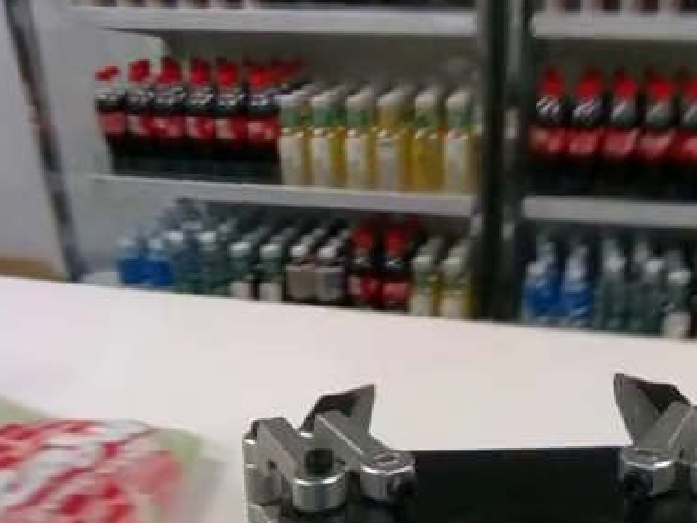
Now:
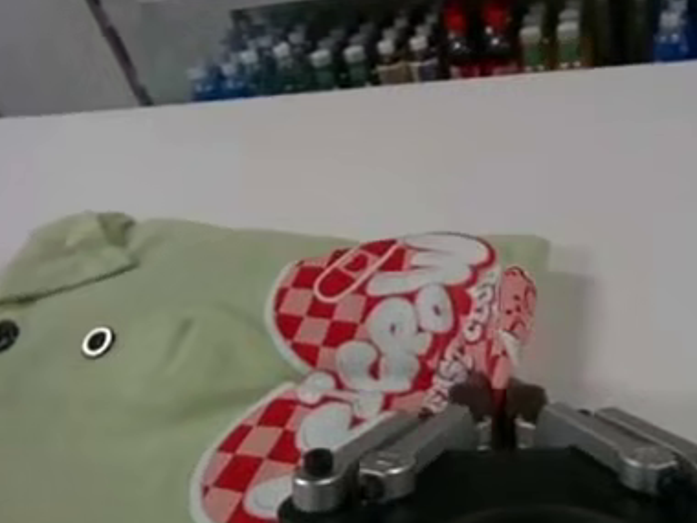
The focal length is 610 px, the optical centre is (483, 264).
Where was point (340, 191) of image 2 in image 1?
[158, 377]
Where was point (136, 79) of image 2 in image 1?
[68, 238]
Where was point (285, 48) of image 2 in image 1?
[212, 236]
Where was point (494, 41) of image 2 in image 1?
[390, 262]
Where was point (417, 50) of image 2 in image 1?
[325, 257]
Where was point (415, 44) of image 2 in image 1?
[324, 253]
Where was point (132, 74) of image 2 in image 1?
[66, 232]
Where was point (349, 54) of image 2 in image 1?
[266, 250]
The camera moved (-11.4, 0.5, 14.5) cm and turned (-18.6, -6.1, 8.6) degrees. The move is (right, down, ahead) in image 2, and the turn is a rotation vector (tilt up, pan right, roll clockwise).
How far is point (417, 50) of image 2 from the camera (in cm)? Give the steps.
In image 1: (325, 257)
Lens distortion: small
Without the rotation = (325, 257) rotated by (18.6, 6.1, -8.6) degrees = (372, 74)
Parallax in x = 372 − 417 = -45 px
Pixels from centre = 372 − 483 = -111 px
Depth = (focal length × move right − pixels from centre × move ahead) ÷ parallax = (610 × (-11.4) − (-111) × 14.5) ÷ (-45) = (-6954 − (-1609.5)) ÷ (-45) = -5344.5 ÷ (-45) = 118.8 cm
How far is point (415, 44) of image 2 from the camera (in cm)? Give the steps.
In image 1: (324, 253)
Lens distortion: small
Without the rotation = (324, 253) rotated by (18.6, 6.1, -8.6) degrees = (370, 70)
Parallax in x = 370 − 415 = -45 px
Pixels from centre = 370 − 483 = -113 px
Depth = (focal length × move right − pixels from centre × move ahead) ÷ parallax = (610 × (-11.4) − (-113) × 14.5) ÷ (-45) = (-6954 − (-1638.5)) ÷ (-45) = -5315.5 ÷ (-45) = 118.1 cm
